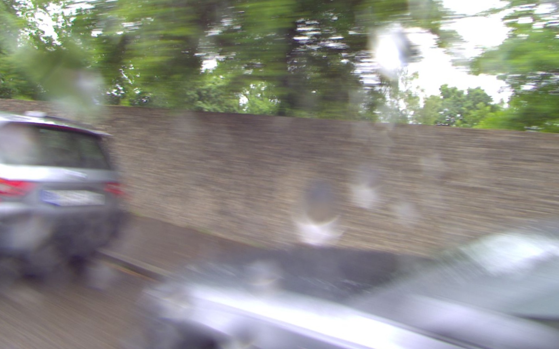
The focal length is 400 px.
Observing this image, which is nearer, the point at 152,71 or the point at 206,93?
the point at 152,71

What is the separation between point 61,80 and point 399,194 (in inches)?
450

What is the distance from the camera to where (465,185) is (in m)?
5.27

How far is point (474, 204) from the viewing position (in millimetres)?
5195

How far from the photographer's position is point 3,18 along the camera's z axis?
12644mm

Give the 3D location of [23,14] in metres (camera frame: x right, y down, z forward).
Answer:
(-4.18, -2.51, 6.33)

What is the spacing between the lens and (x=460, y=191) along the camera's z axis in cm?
527

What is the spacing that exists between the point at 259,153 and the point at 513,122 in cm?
907

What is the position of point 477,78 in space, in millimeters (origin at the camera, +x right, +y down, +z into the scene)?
(2695, -1257, 5453)

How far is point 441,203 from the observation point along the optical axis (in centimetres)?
535

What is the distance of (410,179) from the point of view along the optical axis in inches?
220

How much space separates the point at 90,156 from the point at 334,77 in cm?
579

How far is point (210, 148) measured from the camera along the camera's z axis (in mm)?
7288

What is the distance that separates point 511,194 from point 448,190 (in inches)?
27.9

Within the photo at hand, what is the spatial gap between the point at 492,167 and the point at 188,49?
447 centimetres

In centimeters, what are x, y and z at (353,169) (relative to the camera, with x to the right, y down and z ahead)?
(109, -7, 597)

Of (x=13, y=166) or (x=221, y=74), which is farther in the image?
(x=221, y=74)

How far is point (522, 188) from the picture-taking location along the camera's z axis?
16.2 feet

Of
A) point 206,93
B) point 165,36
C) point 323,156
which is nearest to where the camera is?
point 165,36

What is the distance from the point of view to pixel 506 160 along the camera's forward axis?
5.06 m

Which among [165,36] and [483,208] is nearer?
[165,36]

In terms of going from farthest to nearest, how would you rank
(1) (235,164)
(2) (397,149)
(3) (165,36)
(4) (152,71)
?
(1) (235,164) > (2) (397,149) > (4) (152,71) > (3) (165,36)

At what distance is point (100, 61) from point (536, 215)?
7209 mm
